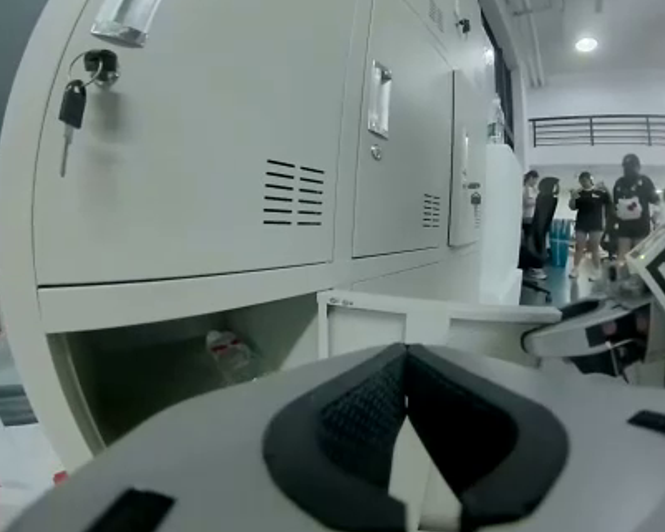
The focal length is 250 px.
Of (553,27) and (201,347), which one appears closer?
(201,347)

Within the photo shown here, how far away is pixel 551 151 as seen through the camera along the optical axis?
3.895 meters

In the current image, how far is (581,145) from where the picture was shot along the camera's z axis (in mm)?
3379

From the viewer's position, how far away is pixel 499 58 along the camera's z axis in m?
3.175

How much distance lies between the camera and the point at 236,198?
20.8cm

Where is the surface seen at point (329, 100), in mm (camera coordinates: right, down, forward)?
(-11, -181, 243)

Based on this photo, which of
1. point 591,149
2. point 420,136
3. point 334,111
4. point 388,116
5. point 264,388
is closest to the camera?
point 264,388

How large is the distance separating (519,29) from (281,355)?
6.156 meters

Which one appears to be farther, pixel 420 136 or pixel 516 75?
pixel 516 75

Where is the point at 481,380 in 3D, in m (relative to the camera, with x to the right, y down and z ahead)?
(0.046, 0.039, 0.070)

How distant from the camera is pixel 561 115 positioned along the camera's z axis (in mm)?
3497

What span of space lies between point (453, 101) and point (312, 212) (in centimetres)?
45.4

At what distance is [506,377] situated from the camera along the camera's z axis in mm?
67

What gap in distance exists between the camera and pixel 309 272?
0.895 feet

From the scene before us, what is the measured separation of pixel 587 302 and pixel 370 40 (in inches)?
16.91

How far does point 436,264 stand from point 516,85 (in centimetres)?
624.7

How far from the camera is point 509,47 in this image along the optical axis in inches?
116.30

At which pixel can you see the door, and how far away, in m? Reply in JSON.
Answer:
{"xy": [427, 319], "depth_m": 0.244}
